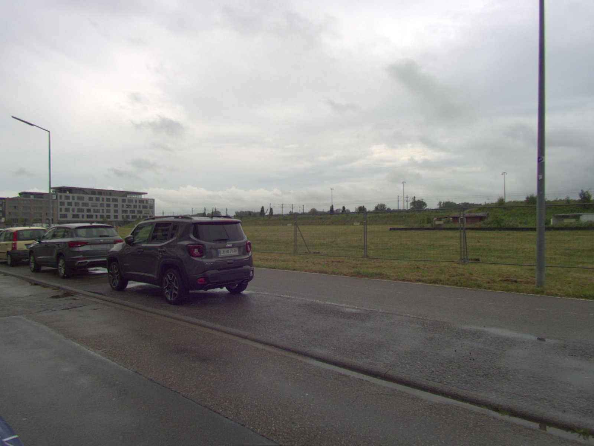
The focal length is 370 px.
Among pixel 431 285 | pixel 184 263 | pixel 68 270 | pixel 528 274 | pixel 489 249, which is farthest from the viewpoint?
pixel 489 249

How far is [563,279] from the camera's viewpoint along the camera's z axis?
8814 millimetres

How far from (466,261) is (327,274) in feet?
17.3

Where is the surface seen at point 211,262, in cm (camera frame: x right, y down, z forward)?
(-161, 72, 688)

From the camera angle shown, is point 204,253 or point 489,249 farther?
point 489,249

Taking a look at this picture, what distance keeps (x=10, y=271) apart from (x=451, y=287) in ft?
49.4

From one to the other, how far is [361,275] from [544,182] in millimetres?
4559

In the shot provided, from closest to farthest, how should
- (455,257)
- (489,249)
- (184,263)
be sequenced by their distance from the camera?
(184,263), (455,257), (489,249)

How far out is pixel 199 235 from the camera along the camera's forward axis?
688 centimetres

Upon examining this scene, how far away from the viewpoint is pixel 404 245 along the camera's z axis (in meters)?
20.9

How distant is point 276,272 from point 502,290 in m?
5.72

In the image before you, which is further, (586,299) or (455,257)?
(455,257)

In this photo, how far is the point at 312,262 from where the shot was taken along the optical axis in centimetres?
1355

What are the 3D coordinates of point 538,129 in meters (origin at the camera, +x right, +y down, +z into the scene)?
(5.09, -1.93, 8.19)

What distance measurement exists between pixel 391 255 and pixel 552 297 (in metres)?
8.71

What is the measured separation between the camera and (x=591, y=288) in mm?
7515

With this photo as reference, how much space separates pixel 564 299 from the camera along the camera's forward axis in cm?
701

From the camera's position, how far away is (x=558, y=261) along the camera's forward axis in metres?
13.0

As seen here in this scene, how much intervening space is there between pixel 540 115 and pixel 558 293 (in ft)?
11.7

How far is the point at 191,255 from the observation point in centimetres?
669

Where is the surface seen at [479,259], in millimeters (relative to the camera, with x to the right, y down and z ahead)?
(6395, 1257, 13517)

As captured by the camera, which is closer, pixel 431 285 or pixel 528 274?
pixel 431 285

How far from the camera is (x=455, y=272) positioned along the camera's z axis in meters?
9.60
